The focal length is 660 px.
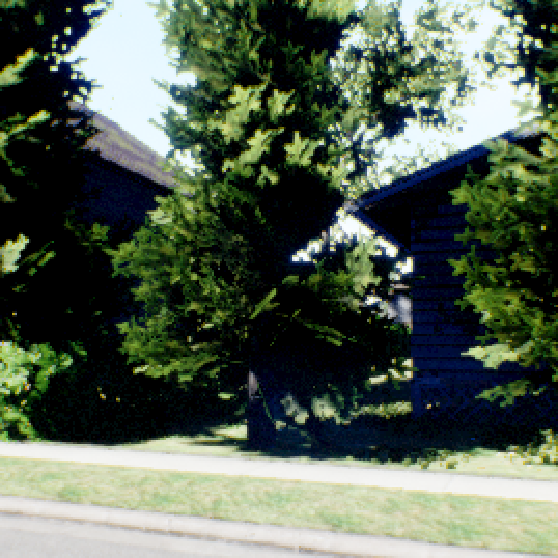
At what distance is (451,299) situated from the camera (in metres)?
12.9

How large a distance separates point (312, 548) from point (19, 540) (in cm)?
225

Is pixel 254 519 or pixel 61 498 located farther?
pixel 61 498

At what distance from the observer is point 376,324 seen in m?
10.7

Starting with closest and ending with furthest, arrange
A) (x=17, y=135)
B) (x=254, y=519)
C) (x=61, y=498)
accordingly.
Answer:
(x=254, y=519)
(x=61, y=498)
(x=17, y=135)

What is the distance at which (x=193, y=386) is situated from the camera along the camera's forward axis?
10048 mm

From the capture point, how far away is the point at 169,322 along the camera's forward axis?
11.2 meters

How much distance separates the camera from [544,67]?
895cm

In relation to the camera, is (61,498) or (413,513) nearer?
(413,513)

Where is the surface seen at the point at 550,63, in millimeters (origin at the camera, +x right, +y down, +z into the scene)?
(3556, -2779, 8872)

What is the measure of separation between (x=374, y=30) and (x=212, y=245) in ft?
75.4

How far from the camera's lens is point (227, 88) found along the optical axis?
33.3 ft

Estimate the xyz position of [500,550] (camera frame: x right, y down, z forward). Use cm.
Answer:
(153, 188, 443)

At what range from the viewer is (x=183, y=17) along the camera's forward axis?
10537 mm

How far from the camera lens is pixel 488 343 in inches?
492

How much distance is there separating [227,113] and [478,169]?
5799 mm

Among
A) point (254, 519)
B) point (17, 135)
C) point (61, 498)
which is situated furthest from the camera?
point (17, 135)

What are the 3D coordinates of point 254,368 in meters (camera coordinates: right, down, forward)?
(-0.39, 1.44, 10.37)

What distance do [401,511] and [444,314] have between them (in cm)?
771

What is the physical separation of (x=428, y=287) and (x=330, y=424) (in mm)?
3297

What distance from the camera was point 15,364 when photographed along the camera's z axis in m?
10.1

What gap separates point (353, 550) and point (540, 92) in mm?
7514
